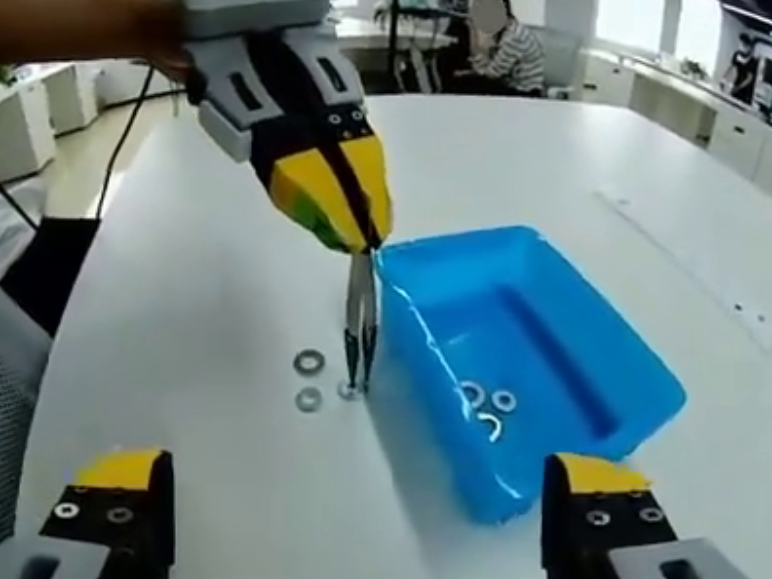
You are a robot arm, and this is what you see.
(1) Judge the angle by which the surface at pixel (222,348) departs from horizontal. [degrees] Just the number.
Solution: 0
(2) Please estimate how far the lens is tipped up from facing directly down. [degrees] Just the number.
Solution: 50
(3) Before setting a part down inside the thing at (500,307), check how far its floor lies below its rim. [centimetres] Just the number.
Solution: 5.0
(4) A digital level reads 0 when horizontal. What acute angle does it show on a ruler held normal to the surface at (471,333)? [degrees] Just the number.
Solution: 89
